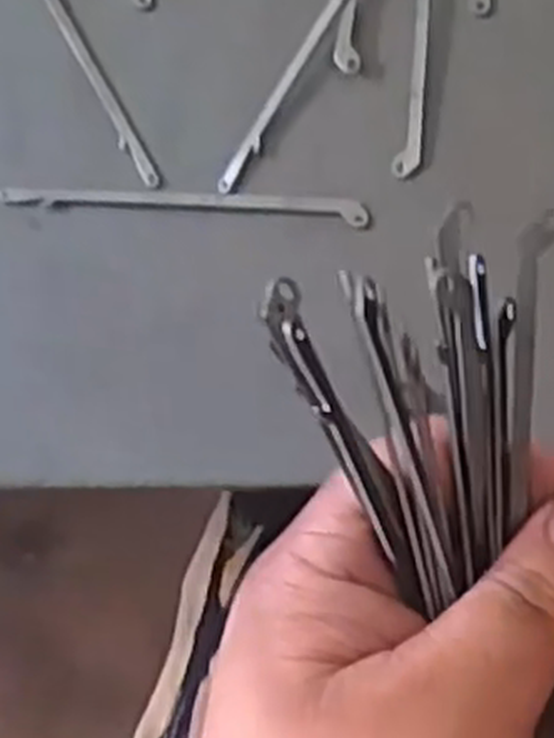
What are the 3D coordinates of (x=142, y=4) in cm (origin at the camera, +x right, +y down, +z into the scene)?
(-3.7, -10.4, 35.9)

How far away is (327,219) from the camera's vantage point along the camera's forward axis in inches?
12.99

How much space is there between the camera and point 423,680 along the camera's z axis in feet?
0.583

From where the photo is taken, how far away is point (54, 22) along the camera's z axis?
0.363 metres

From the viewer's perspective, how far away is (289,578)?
7.87 inches

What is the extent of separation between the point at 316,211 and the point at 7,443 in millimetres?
112

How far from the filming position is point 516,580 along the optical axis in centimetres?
19.4

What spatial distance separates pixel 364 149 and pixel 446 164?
0.078 ft

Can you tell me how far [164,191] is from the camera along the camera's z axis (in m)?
0.344

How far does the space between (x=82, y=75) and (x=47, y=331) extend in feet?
0.251

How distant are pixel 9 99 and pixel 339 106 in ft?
0.332

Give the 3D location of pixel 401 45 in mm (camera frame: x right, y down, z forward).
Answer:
(36, -89, 329)

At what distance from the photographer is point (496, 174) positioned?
12.59 inches

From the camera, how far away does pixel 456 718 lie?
0.176 m

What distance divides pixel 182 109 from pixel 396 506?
0.183 metres

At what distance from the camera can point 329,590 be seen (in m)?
0.197

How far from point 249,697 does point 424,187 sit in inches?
6.95

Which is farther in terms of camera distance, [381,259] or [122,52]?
[122,52]

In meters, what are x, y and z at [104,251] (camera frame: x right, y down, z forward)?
(-0.049, -0.032, 0.343)
